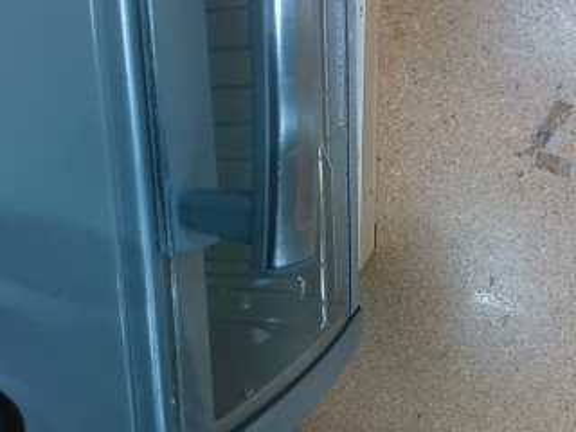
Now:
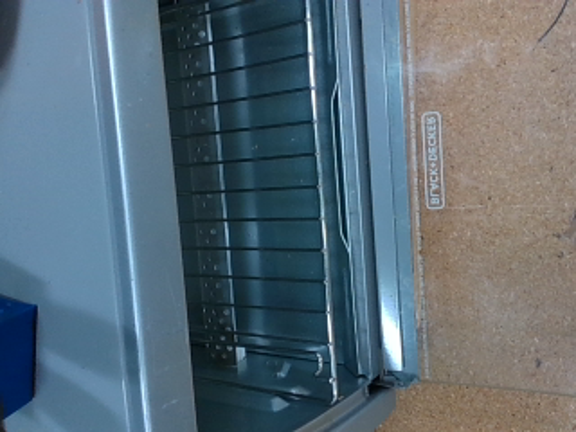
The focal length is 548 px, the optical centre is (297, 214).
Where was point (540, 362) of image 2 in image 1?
[493, 280]
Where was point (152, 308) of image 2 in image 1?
[163, 212]
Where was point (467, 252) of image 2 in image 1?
[426, 173]
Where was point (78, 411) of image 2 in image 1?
[45, 352]
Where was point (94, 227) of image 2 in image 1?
[77, 103]
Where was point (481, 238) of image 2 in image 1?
[441, 158]
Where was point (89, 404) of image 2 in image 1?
[63, 341]
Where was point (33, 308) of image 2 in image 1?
out of view
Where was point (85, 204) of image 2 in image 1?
[63, 70]
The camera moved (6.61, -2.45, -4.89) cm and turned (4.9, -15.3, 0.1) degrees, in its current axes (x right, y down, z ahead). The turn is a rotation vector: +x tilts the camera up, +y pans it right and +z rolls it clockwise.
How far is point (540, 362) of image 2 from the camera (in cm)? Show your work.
In image 1: (493, 280)
Lens distortion: small
Without the rotation = (493, 280) rotated by (-4.9, 15.3, -0.1) degrees = (686, 342)
Parallax in x = 686 − 540 = 146 px
Pixels from centre = 686 − 297 = 389 px
Depth = (focal length × move right − pixels from centre × move ahead) / parallax = (548 × 6.61 − 389 × (-4.89)) / 146 = (3622.28 − (-1902.21)) / 146 = 5524.49 / 146 = 37.8 cm
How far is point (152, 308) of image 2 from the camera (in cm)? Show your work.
In image 1: (163, 212)
Lens distortion: small
Without the rotation = (163, 212) rotated by (-4.9, 15.3, -0.1) degrees = (312, 259)
Parallax in x = 312 − 152 = 160 px
Pixels from centre = 312 − 297 = 15 px
Depth = (focal length × move right − pixels from centre × move ahead) / parallax = (548 × 6.61 − 15 × (-4.89)) / 160 = (3622.28 − (-73.35)) / 160 = 3695.63 / 160 = 23.1 cm
